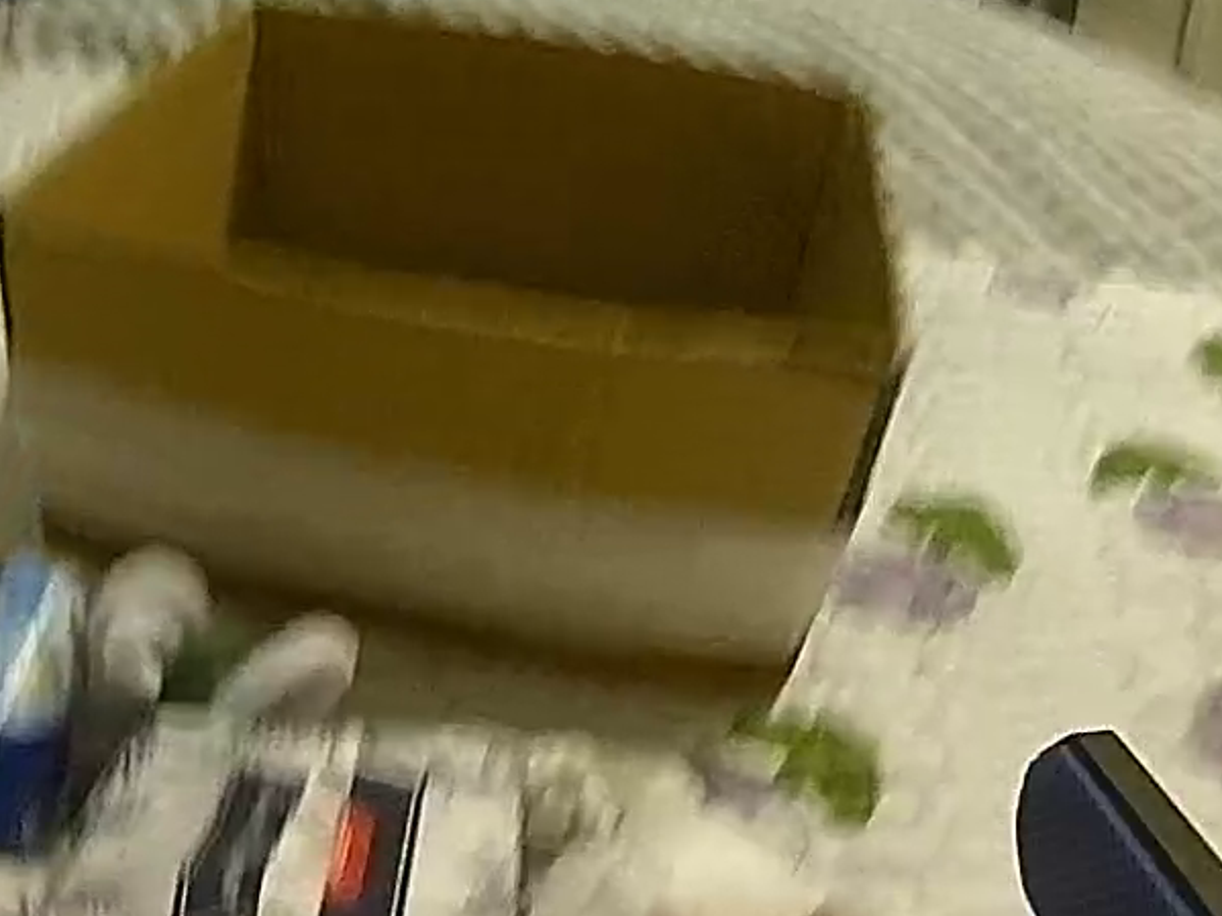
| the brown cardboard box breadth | 8.2 in |
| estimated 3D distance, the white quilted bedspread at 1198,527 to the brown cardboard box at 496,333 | 10.2 in |
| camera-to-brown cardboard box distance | 10.6 in |
